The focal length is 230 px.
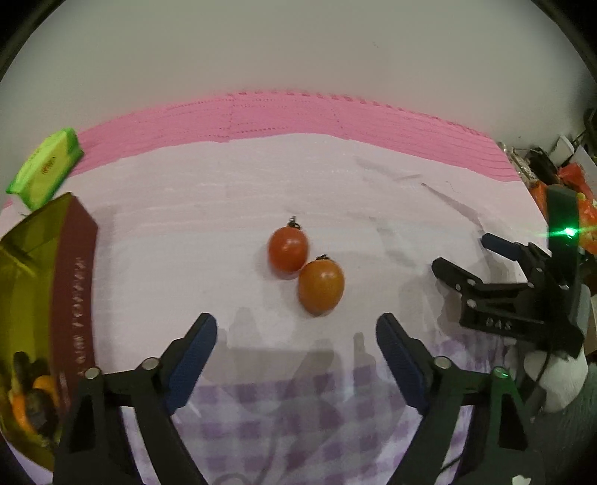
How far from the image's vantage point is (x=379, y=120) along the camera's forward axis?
30.5cm

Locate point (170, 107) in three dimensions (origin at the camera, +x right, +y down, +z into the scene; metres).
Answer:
(-0.205, -0.237, 0.276)

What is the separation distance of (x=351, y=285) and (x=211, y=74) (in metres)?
0.367

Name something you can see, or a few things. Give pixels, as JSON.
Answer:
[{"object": "gold tin", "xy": [26, 269]}, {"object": "green tissue pack", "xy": [45, 168]}]

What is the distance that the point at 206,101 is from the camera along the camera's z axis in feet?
0.932

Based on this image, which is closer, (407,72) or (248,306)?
(248,306)

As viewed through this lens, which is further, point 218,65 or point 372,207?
point 218,65

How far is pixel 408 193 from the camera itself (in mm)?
221

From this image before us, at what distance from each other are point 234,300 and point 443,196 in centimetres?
24.8

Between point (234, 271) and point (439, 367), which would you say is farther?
point (234, 271)

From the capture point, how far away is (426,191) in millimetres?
227

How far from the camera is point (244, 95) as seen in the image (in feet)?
0.976

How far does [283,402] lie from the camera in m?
0.123

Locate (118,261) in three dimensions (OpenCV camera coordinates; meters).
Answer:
(-0.152, 0.006, 0.153)

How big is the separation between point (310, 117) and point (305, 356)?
29.5cm

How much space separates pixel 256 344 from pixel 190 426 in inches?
2.97

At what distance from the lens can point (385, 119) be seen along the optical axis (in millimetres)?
309

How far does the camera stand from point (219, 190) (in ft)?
0.651
